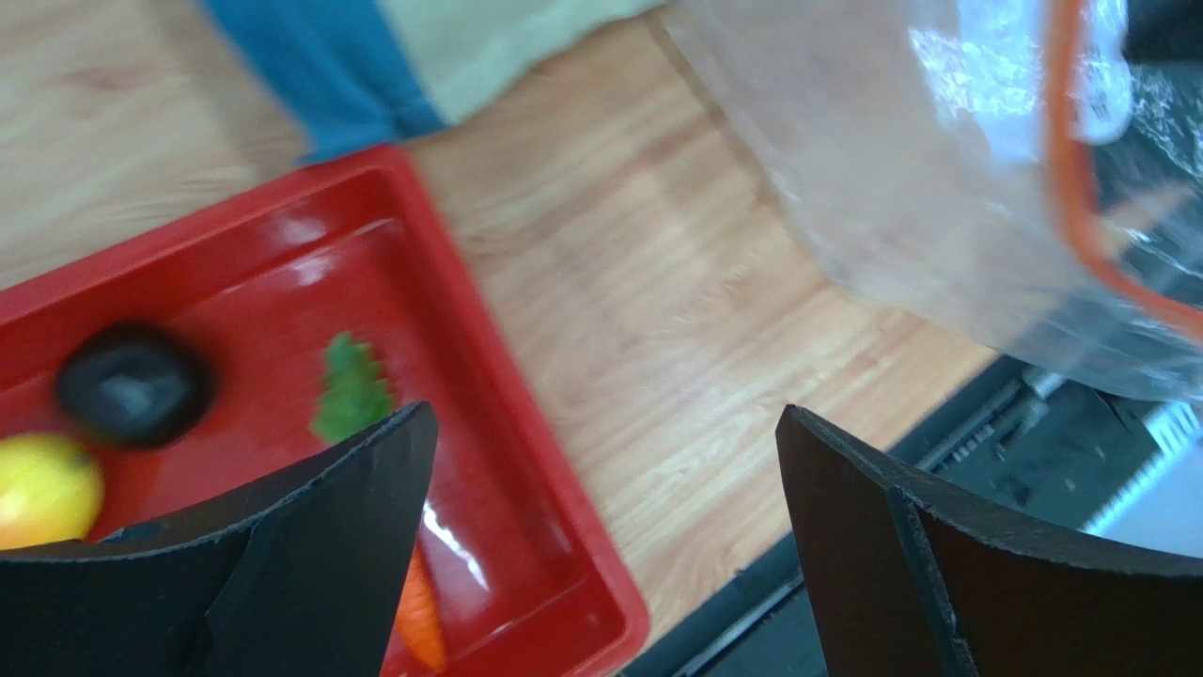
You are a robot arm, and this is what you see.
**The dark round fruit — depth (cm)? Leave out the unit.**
28.5

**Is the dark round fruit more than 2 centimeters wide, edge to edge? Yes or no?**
Yes.

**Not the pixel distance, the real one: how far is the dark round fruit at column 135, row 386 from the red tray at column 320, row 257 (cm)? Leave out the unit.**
11.4

